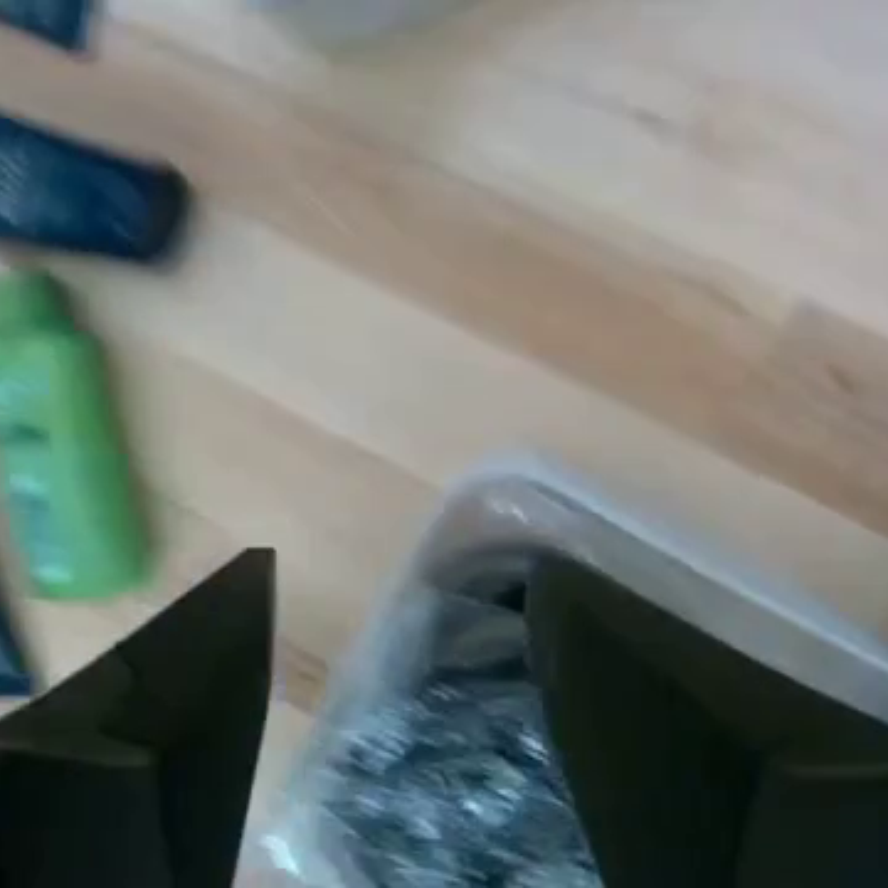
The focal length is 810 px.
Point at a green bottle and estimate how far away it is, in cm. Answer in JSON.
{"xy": [43, 393], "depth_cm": 22.9}
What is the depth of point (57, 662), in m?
0.277
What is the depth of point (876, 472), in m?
0.207
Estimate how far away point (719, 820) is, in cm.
6.3
